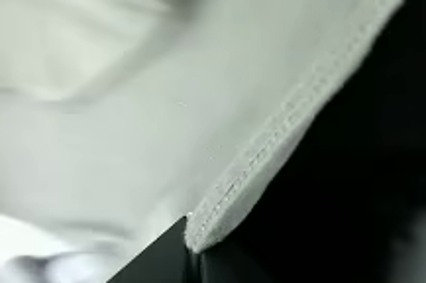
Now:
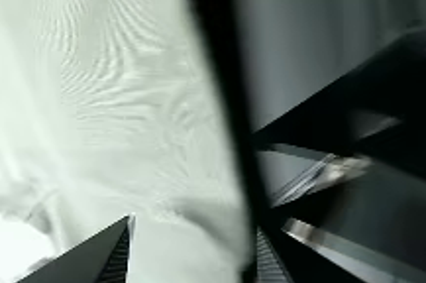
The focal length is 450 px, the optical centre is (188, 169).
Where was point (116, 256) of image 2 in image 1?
on the gripper
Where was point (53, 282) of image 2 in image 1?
on the gripper
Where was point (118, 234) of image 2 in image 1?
on the gripper
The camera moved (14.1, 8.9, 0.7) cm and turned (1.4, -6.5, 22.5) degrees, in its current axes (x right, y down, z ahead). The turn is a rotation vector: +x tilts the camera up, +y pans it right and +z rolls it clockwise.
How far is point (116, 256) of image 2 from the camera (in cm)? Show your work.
Match in image 1: it moves with the camera, so can't triangulate
Estimated depth ≈ 17.2 cm
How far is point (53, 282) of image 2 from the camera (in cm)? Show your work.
Match in image 1: it moves with the camera, so can't triangulate
Estimated depth ≈ 13.6 cm
